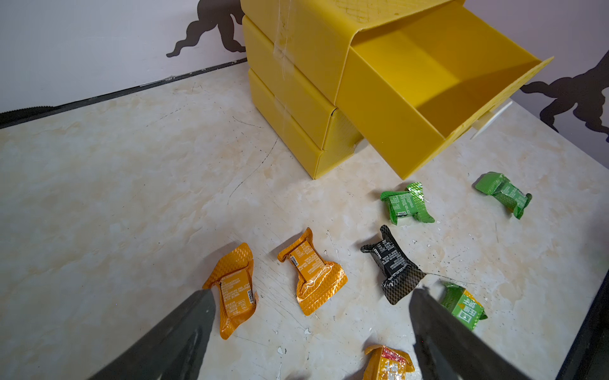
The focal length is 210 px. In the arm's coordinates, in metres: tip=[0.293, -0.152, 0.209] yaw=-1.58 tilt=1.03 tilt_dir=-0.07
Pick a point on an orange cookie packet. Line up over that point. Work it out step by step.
Orange cookie packet: at (322, 277)
Spot straight below the gripper: (291, 316)
Error right in the picture ≈ 0.040 m
Error up in the picture ≈ 0.040 m
Picture right, in the arm's axes = (cos(yaw), sin(yaw)) = (cos(-1.58), sin(-1.58)) = (-0.009, -1.000)
Picture up, in the arm's axes = (-sin(yaw), cos(yaw)) = (1.000, -0.009)
Move = error right * picture right + error up * picture up = 0.040 * (-0.009, -1.000) + 0.040 * (1.000, -0.009) = (0.040, -0.040) m
Target = tip + move = (0.293, -0.152) + (0.040, -0.040) = (0.333, -0.192) m
Length of the move = sqrt(0.040^2 + (-0.040)^2) = 0.057 m
Lined up already (within 0.02 m)? 0.057 >= 0.02, so no
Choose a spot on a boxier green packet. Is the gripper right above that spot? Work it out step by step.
Boxier green packet: at (493, 184)
Spot straight below the gripper: (291, 316)
Error right in the picture ≈ 0.360 m
Error up in the picture ≈ 0.193 m
Picture right, in the arm's axes = (cos(yaw), sin(yaw)) = (cos(-1.58), sin(-1.58)) = (-0.009, -1.000)
Picture up, in the arm's axes = (-sin(yaw), cos(yaw)) = (1.000, -0.009)
Move = error right * picture right + error up * picture up = 0.360 * (-0.009, -1.000) + 0.193 * (1.000, -0.009) = (0.190, -0.362) m
Target = tip + move = (0.293, -0.152) + (0.190, -0.362) = (0.483, -0.514) m
Length of the move = sqrt(0.190^2 + (-0.362)^2) = 0.409 m
Lined up (within 0.02 m)? 0.409 >= 0.02, so no
